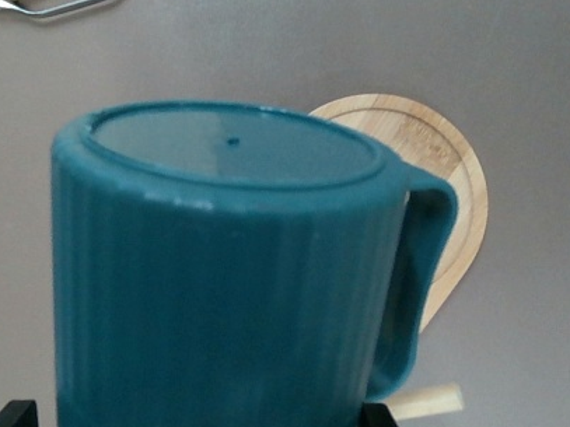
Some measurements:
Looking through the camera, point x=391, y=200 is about 119 mm away.
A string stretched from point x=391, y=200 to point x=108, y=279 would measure 61 mm.
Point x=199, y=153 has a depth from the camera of 120 mm.
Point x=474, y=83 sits 347 mm from the camera.
